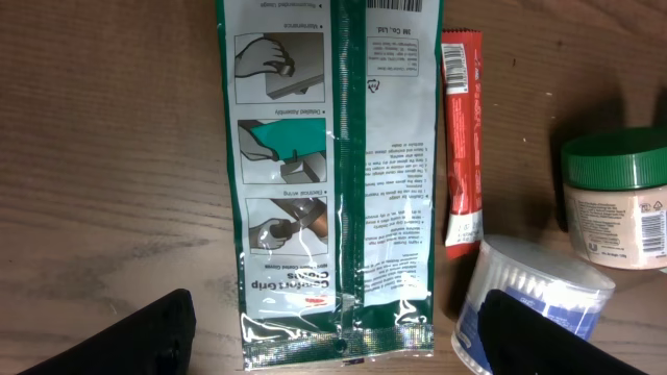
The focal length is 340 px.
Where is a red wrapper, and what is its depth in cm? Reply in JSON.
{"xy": [462, 42], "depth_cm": 22.0}
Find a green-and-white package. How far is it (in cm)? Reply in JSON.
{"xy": [331, 61], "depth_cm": 19.4}
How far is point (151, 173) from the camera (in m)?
0.206
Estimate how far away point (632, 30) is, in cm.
24.9
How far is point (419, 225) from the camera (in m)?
0.234
